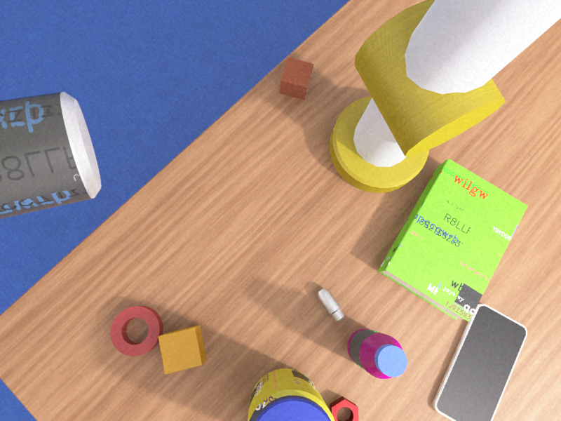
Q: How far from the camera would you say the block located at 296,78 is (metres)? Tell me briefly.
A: It's about 0.559m away.
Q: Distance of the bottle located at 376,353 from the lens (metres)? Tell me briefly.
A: It's roughly 0.426m from the lens.
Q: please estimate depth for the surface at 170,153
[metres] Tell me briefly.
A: That's 1.322m.
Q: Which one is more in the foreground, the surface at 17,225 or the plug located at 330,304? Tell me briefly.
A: The plug located at 330,304 sits closer.
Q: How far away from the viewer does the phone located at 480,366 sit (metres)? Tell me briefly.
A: Its depth is about 0.522m.
